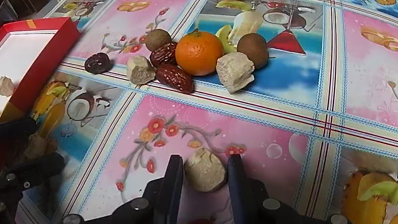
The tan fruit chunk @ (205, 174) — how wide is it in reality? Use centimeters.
My estimate is 2.5 cm.
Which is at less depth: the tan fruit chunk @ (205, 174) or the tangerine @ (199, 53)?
The tan fruit chunk, I think.
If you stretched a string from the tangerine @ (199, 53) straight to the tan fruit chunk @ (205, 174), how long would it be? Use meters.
roughly 0.080 m
